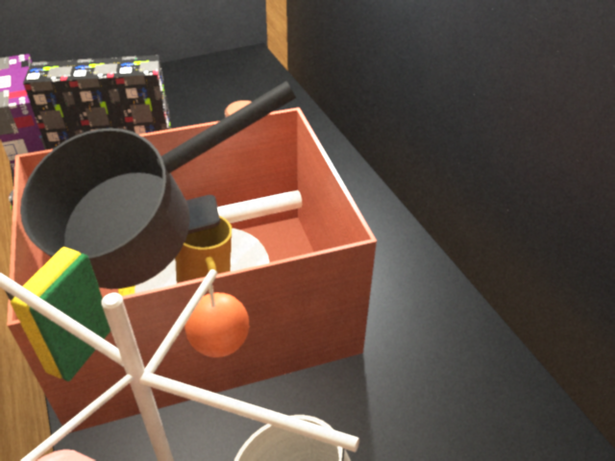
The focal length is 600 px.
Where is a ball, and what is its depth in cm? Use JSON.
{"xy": [217, 326], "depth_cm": 50.9}
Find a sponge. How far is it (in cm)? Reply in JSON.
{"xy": [71, 298], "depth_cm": 44.9}
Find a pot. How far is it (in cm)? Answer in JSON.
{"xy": [121, 195], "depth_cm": 77.6}
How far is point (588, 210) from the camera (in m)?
0.770
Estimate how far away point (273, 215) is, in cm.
102.2
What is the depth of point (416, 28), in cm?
101.2
